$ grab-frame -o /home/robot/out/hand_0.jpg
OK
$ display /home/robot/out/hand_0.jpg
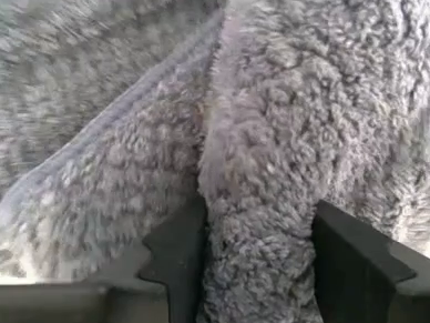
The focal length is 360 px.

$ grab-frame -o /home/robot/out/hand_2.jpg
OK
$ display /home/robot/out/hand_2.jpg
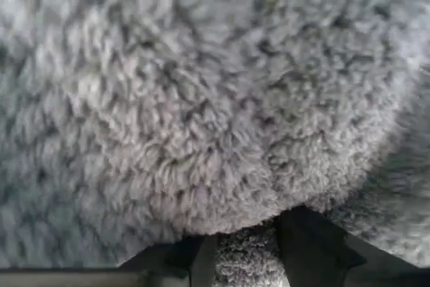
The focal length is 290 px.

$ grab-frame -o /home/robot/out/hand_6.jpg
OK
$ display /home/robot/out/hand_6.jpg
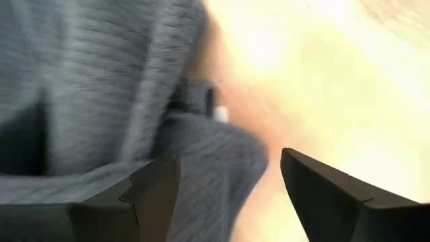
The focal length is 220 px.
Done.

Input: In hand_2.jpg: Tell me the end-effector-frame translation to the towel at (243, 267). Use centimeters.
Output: The gripper-frame move from the fingertips to the towel at (243, 267) is 0.3 centimetres left, 1.0 centimetres down and 1.8 centimetres back.
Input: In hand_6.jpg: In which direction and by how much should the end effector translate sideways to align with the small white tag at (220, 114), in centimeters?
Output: To line the gripper up with the small white tag at (220, 114), it needs to move 0.6 centimetres left.
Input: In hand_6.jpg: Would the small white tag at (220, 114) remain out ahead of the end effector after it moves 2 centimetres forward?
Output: yes
